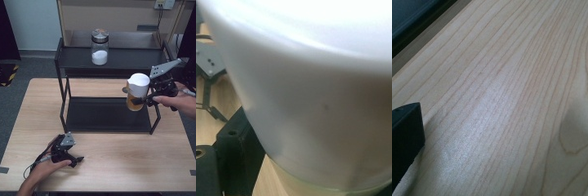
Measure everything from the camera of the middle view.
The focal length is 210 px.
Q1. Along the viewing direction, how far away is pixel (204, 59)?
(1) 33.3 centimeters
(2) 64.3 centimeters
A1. 1

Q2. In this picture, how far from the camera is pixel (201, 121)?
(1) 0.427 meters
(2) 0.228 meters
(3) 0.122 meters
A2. 1

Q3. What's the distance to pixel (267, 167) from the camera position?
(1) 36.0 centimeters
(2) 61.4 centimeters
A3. 1

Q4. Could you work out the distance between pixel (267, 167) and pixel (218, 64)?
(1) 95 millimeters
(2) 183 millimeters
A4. 2

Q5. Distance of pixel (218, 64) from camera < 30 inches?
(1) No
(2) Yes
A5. 2

